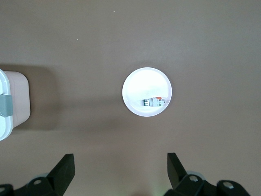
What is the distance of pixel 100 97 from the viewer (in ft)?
2.003

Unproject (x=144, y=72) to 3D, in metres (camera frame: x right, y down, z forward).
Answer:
(0.049, -0.098, 0.588)

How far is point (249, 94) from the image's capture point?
0.601 metres

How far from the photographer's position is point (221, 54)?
0.579m

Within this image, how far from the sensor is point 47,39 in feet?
1.899

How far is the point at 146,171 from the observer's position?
657 mm

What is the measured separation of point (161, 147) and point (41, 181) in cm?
58.2

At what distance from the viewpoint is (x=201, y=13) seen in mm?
557

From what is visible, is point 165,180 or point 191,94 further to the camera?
point 165,180

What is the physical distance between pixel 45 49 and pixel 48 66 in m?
0.060

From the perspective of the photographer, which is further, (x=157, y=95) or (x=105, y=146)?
(x=105, y=146)

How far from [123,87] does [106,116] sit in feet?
0.443

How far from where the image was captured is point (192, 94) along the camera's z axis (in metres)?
0.604

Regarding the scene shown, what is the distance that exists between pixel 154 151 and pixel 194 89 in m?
0.293

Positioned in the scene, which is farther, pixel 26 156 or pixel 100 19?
pixel 26 156

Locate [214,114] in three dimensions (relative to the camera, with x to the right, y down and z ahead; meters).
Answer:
(0.325, 0.062, 0.615)

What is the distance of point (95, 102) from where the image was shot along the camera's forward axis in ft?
2.013
